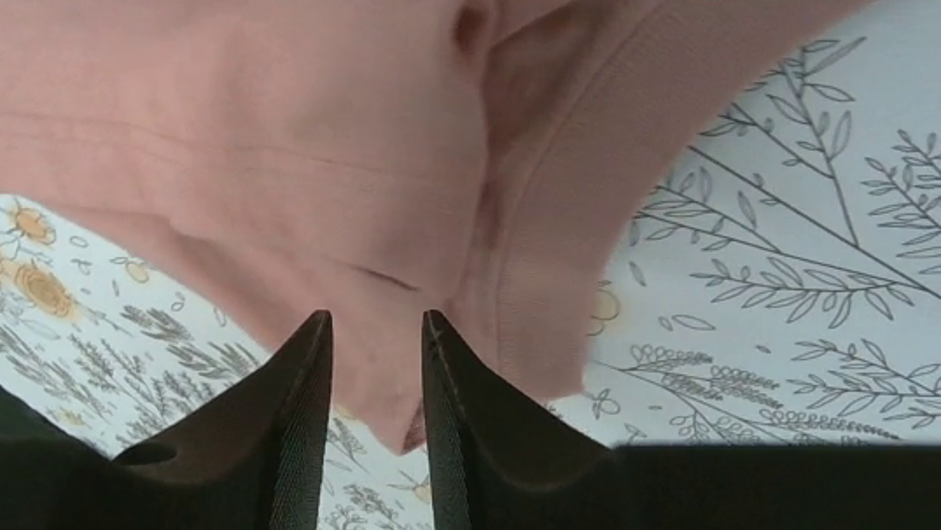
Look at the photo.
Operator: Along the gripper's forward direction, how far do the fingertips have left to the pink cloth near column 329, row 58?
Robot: approximately 3.8cm
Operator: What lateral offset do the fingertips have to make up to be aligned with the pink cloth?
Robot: left by 1.0cm
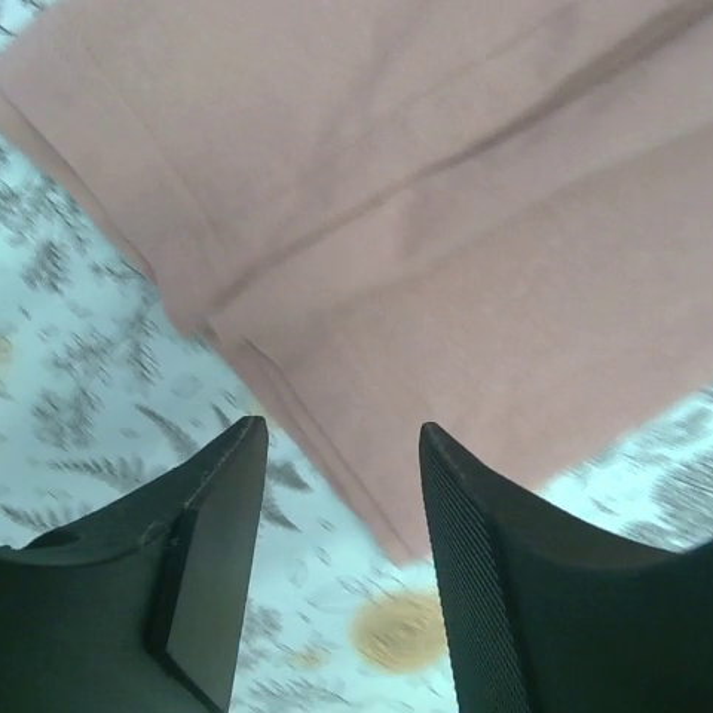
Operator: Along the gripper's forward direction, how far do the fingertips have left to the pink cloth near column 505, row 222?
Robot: approximately 8.0cm
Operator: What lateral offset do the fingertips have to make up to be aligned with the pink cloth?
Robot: right by 5.5cm
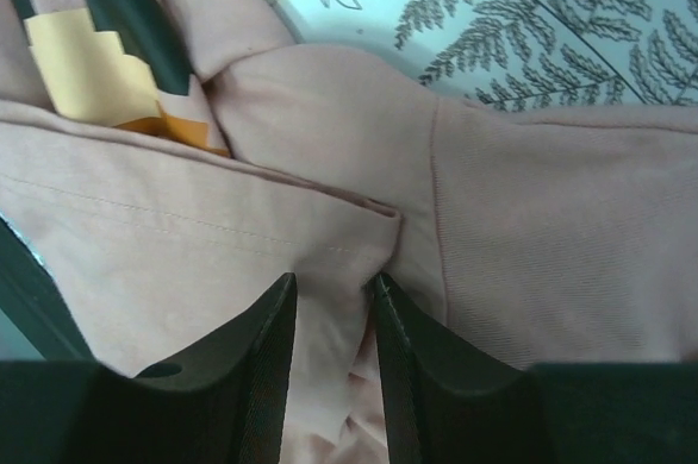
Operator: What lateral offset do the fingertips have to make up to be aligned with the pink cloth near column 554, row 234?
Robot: right by 5.4cm
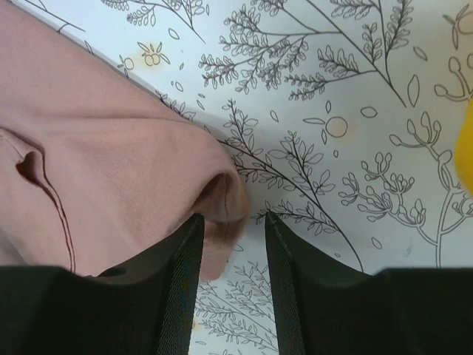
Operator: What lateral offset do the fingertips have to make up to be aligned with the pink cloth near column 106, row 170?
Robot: left by 7.2cm
